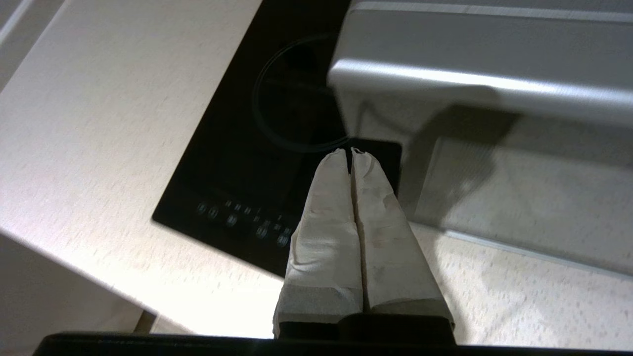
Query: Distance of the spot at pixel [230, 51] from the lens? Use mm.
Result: About 512mm.
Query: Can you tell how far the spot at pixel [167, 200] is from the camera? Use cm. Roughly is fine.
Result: Close to 44cm.
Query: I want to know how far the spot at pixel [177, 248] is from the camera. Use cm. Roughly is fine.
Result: 42cm.
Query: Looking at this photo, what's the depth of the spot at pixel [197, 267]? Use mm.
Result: Estimated at 406mm.
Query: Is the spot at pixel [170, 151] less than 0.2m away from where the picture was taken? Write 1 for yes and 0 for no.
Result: 0
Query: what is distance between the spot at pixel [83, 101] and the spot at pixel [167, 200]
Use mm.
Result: It's about 282mm.
